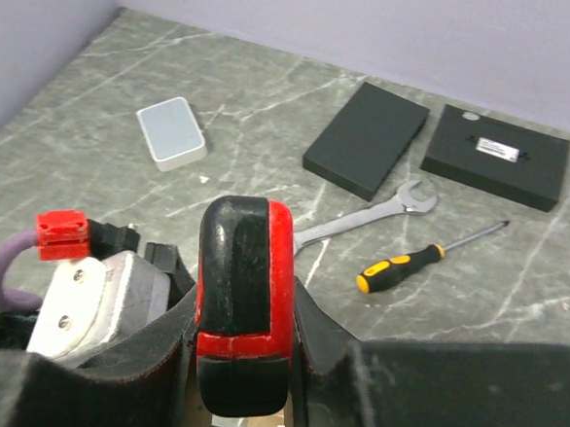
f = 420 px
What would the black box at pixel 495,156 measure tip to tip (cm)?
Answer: around 16 centimetres
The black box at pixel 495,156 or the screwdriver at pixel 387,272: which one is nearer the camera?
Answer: the screwdriver
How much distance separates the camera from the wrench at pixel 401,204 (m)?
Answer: around 0.51 metres
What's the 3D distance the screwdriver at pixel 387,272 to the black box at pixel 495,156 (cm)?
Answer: around 22 centimetres
